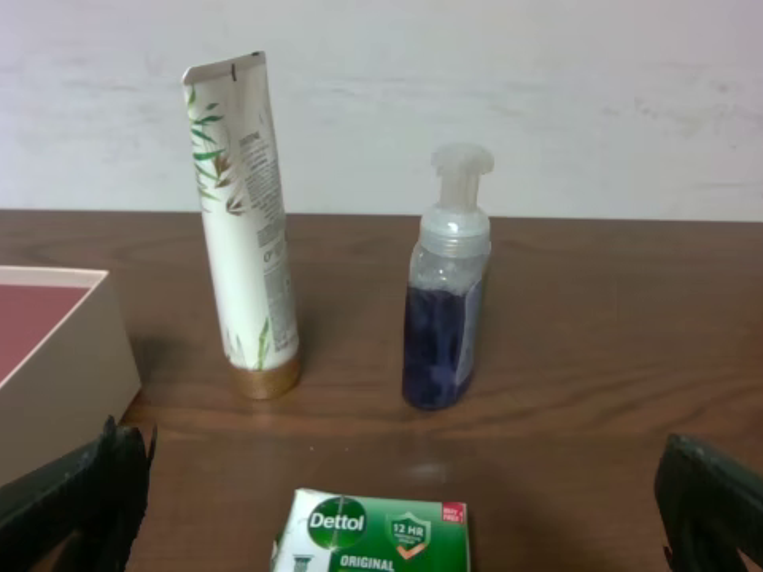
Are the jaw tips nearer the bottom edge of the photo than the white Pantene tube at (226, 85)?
yes
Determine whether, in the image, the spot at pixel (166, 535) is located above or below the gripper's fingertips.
below
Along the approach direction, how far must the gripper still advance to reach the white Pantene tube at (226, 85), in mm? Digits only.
192
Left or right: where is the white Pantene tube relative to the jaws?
left
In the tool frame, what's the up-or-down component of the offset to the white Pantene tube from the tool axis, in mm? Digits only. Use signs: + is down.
-56
